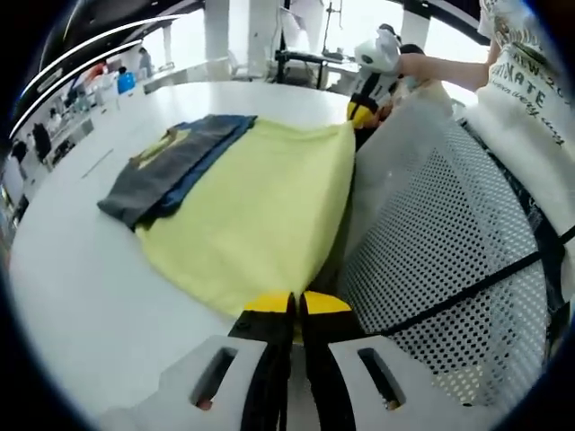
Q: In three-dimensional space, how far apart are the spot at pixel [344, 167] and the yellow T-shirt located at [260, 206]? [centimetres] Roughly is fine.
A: 11 centimeters
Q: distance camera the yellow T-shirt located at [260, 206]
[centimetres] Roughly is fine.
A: About 23 centimeters from the camera.
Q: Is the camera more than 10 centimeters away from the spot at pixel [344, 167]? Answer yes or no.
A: yes
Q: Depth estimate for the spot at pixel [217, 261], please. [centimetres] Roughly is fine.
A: About 18 centimeters.
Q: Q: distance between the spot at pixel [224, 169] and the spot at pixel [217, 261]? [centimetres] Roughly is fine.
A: Around 15 centimeters, point to point.
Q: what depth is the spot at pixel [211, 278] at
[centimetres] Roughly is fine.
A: Its depth is about 17 centimeters.
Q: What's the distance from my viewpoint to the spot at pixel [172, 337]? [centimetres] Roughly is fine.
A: 13 centimeters from the camera.
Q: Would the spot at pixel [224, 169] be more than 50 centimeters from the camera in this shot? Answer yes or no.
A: no
